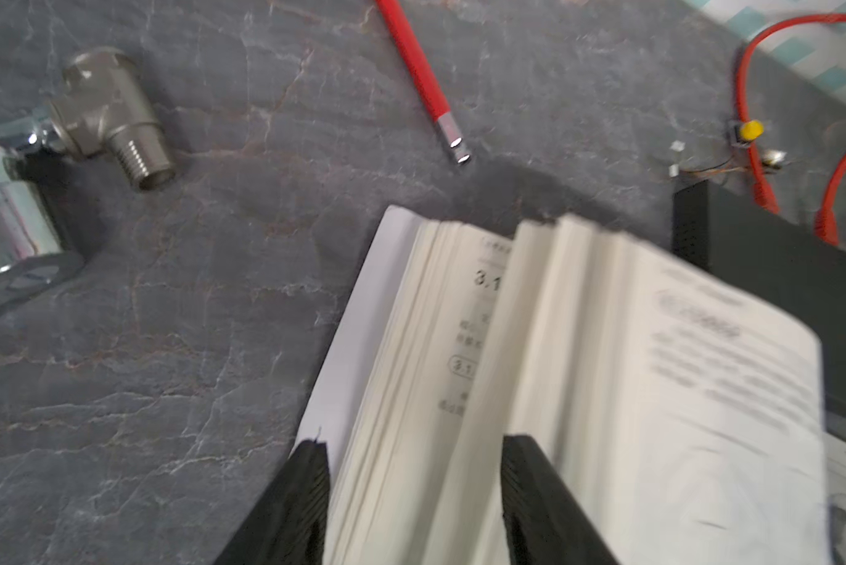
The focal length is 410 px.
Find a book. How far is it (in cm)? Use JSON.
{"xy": [565, 337], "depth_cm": 16.5}
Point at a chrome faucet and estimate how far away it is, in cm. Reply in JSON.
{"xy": [18, 257], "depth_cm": 13.8}
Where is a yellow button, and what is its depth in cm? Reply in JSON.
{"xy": [750, 131], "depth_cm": 30.9}
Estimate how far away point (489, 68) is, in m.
0.264
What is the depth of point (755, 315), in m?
0.182
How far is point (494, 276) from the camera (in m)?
0.199
